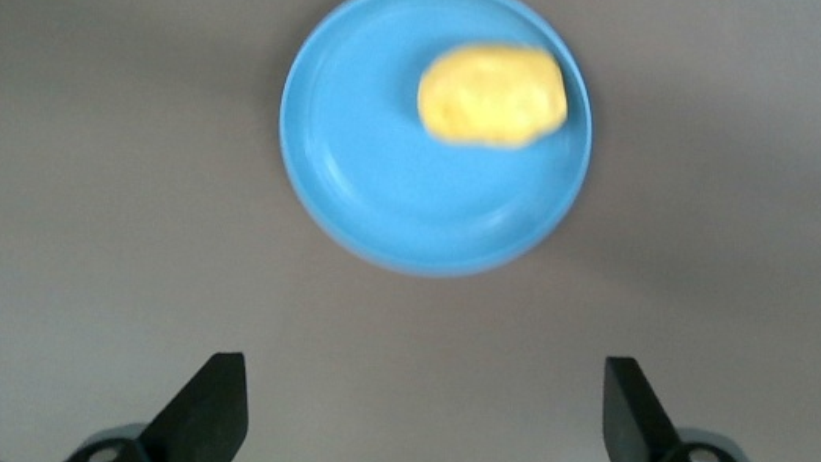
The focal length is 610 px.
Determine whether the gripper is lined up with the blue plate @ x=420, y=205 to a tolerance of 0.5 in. no
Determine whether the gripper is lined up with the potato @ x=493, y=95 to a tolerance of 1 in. no
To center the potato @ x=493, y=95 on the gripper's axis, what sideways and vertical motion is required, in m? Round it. Move 0.03 m to the right and 0.07 m up.
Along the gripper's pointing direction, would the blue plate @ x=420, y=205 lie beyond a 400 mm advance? no
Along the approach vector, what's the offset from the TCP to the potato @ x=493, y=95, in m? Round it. 0.19 m along the approach axis.
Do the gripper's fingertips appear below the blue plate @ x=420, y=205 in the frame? Yes.
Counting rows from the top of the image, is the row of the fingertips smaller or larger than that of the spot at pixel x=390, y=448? The row number is smaller for the fingertips.
